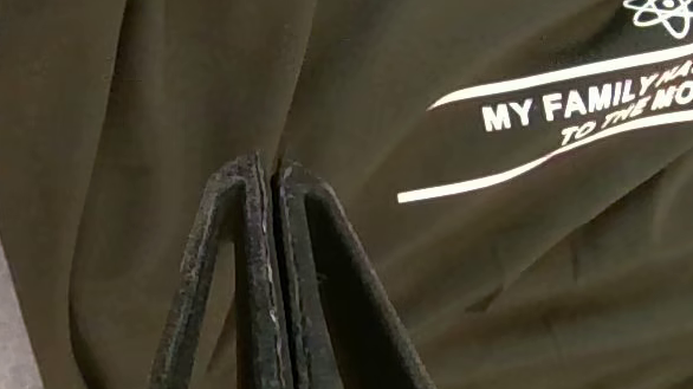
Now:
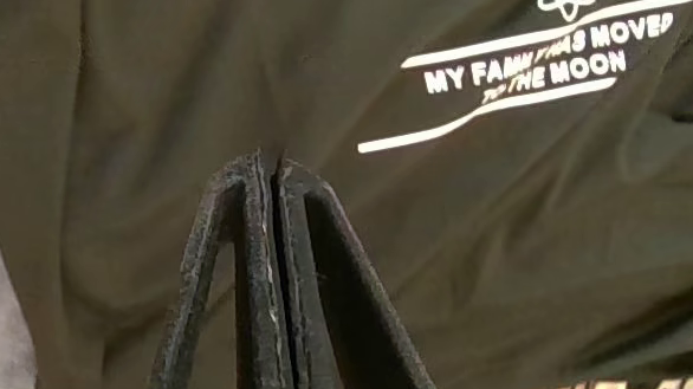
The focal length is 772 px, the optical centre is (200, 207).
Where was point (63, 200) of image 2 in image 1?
[112, 220]
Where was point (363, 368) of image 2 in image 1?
on the gripper
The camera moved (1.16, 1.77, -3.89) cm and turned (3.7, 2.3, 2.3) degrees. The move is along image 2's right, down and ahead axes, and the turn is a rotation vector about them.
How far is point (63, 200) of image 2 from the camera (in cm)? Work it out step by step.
Match in image 1: (112, 220)
Lens distortion: small
With the camera's turn undone = (112, 220) rotated by (-3.7, -2.3, -2.3) degrees = (82, 274)
Shift in y = 274 - 200 = 74 px
Pixels from centre = 274 - 207 = 67 px
Depth = (focal length * move down - pixels from centre * move ahead) / shift = (772 * 1.77 - 67 * (-3.89)) / 74 = (1366.44 - (-260.63)) / 74 = 1627.07 / 74 = 22.0 cm
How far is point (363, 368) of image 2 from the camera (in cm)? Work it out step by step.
Match in image 1: it moves with the camera, so can't triangulate
Estimated depth: about 9.4 cm
